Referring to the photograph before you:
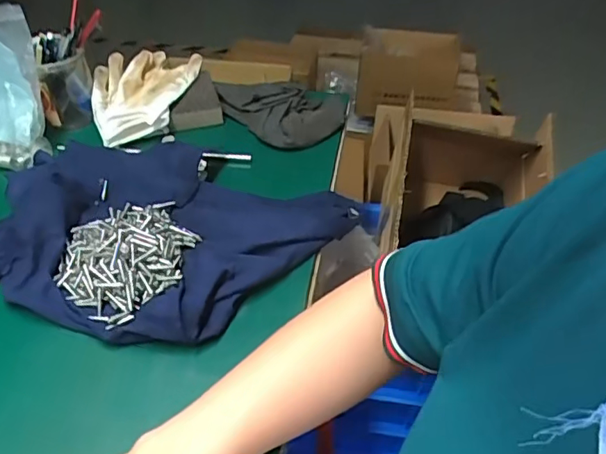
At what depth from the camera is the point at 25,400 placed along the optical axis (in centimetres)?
40.5

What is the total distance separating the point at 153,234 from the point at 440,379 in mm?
307

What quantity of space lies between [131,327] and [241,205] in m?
0.172

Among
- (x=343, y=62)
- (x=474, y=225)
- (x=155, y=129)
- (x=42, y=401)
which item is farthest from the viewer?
(x=343, y=62)

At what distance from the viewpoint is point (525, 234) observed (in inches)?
10.64

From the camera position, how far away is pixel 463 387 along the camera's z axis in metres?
0.268

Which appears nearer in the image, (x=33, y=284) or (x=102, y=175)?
(x=33, y=284)

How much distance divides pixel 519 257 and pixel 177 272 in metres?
0.309

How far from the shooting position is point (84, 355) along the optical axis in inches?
16.80

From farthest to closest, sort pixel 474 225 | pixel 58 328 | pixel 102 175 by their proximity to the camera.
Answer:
pixel 102 175
pixel 58 328
pixel 474 225

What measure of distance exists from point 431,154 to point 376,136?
0.280 meters

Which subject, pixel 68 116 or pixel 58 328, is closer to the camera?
pixel 58 328

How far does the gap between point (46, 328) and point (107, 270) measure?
6.8 centimetres

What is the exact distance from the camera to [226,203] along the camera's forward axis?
1.801ft

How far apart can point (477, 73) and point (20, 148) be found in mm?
1624

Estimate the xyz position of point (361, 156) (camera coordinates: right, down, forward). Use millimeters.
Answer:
(132, -161, 1213)

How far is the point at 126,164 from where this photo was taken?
57.9 centimetres

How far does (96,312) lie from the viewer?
0.452 meters

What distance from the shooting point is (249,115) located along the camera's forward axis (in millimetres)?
672

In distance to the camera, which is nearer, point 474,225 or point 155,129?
point 474,225

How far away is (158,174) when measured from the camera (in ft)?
1.865

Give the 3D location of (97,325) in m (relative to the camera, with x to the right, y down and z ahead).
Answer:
(-0.174, 0.083, 0.447)

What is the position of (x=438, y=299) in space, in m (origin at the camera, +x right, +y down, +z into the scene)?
(0.080, 0.043, 0.315)
